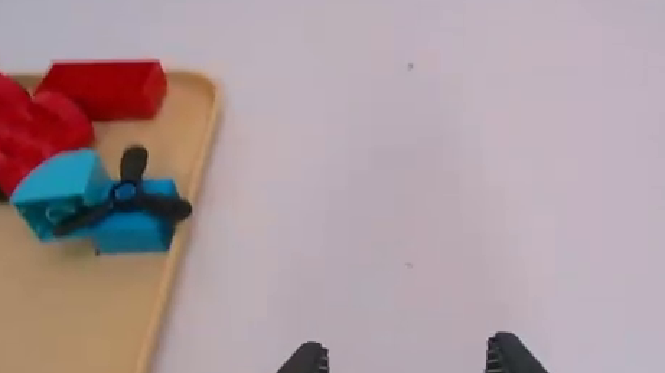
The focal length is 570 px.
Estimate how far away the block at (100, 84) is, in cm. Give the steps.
Actual size ≈ 3.6 cm
Edges: (100, 61), (100, 120)
Size in pixels = 120 - 61 = 59 px
Depth = focal length * actual size / size in pixels = 570 * 3.6 / 59 = 34.8 cm
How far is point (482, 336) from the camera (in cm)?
24.4
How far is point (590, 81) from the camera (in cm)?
36.8
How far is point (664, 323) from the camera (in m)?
0.248
